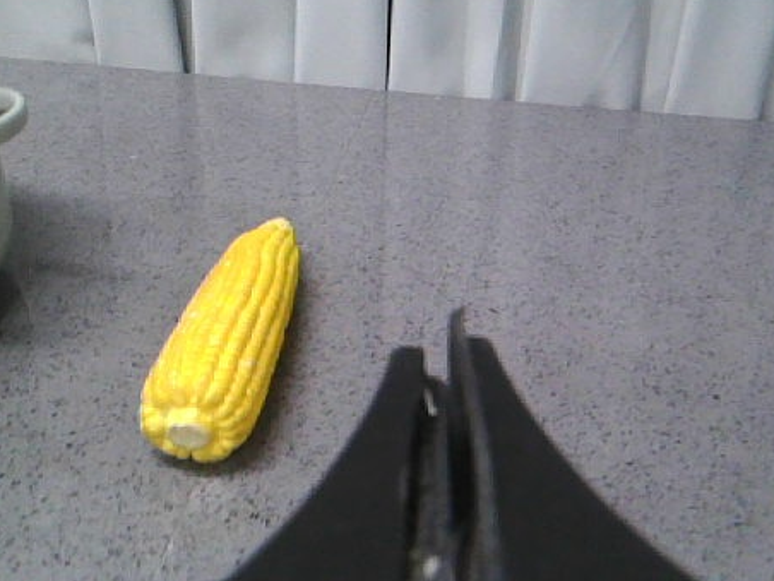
the corn @ <225, 335> lateral displacement (inches; positive means right): -3.7
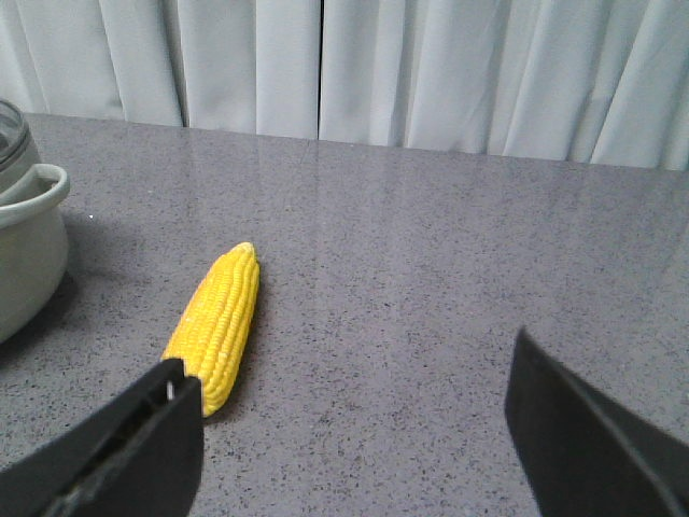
the corn @ <218, 323> lateral displacement (inches; count right as positive): -3.6
